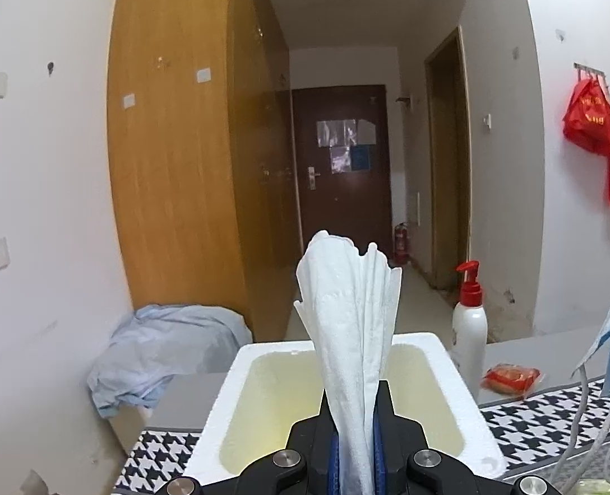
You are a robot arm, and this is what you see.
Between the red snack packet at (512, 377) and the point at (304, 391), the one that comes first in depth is the point at (304, 391).
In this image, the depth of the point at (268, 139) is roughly 87 in.
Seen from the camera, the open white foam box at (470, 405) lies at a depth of 7 in.
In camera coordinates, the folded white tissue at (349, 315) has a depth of 4 in.
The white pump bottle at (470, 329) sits 14 in from the camera.
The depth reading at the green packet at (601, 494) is 6 in.
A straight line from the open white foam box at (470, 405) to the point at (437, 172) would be 108 in long.
